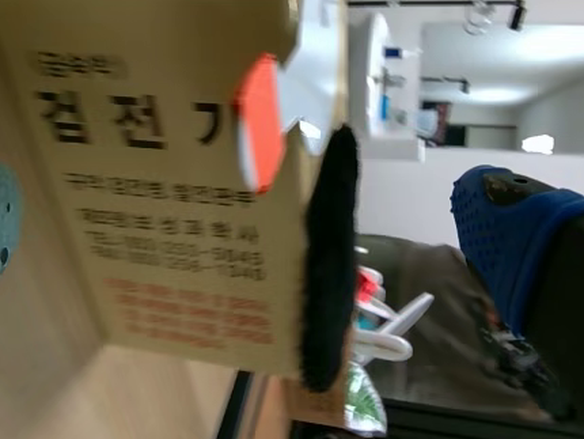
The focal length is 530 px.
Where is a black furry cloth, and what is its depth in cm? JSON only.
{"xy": [329, 264], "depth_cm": 18.9}
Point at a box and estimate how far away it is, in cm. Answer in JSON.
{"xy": [133, 21], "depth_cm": 15.1}
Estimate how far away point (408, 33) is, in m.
2.58
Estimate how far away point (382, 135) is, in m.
2.40
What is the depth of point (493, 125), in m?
2.66
